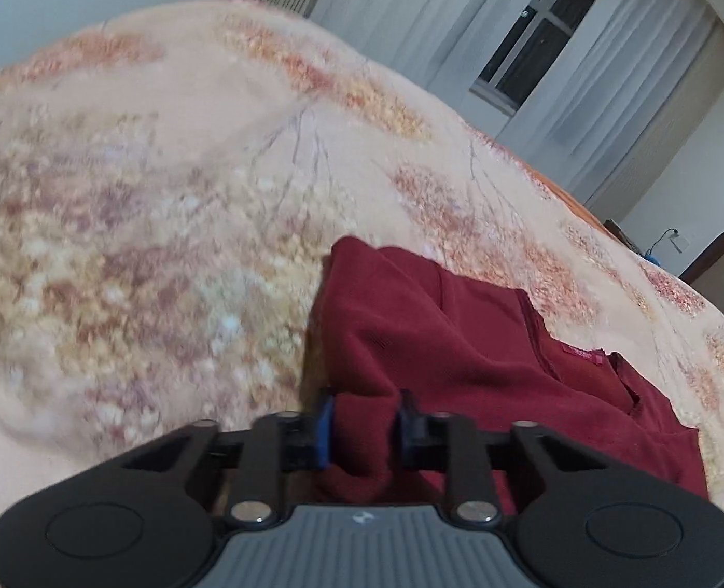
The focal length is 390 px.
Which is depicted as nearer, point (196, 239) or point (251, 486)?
point (251, 486)

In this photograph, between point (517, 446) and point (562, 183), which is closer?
point (517, 446)

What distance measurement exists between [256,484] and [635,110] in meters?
3.04

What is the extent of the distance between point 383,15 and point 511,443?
2.56 m

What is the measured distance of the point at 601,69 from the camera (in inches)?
74.06

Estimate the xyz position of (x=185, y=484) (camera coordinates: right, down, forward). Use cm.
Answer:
(-3.5, 3.7, 6.3)

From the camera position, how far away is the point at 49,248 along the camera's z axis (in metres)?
0.13

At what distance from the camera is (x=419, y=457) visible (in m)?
0.10

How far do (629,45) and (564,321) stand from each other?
8.850ft

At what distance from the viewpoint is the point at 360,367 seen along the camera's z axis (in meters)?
0.14

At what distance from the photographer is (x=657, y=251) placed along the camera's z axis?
6.569ft

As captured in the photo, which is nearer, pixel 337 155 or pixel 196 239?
pixel 196 239

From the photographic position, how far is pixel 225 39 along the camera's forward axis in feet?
1.07

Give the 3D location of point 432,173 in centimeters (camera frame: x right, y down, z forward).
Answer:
(7.3, -12.6, 38.3)

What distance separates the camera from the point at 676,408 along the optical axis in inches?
14.48

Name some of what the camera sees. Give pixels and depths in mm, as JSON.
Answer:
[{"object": "floral bedspread", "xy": [127, 238], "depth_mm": 153}, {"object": "dark red garment", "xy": [465, 357], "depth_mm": 176}]

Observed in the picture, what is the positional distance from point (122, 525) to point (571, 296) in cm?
45.0

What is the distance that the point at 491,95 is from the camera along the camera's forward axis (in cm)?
248.3
